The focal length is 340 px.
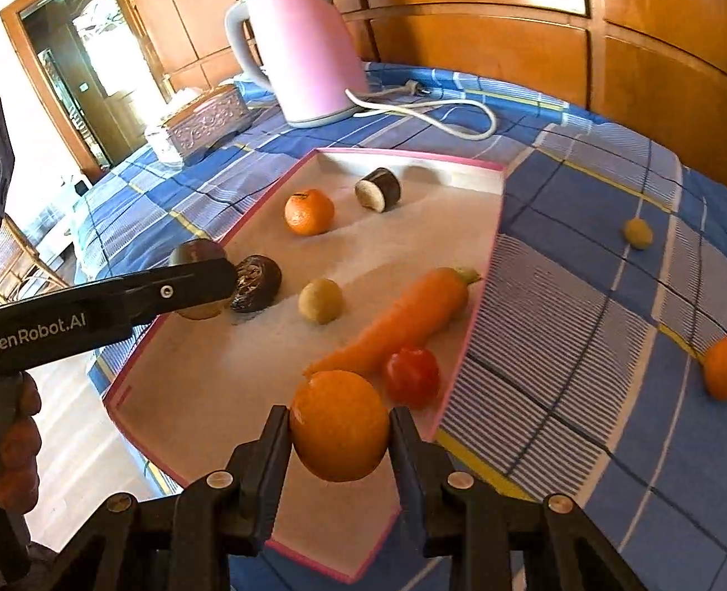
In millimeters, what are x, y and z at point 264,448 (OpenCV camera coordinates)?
(-27, 43, 86)

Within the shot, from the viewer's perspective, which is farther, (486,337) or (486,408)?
(486,337)

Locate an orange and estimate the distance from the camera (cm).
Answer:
(339, 425), 10.0 cm

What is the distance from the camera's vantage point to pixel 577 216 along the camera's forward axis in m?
0.250

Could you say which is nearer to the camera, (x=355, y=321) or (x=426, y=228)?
(x=355, y=321)

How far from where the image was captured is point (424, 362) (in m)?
0.160

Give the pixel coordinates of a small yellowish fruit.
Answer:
(321, 301)

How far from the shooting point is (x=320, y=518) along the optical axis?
5.40 inches

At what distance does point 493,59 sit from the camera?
0.397 metres

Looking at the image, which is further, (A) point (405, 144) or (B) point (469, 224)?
(A) point (405, 144)

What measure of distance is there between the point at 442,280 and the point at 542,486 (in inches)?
4.75

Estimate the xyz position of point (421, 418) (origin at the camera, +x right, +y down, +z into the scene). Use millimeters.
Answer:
(29, 60, 158)

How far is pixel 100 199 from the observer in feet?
1.909

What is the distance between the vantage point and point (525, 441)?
0.481ft

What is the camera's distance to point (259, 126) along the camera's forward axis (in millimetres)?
533

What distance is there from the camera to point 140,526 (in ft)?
0.177

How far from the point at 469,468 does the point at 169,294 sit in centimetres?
15.4

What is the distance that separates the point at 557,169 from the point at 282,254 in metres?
0.284

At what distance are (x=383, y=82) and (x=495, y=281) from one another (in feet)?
1.617
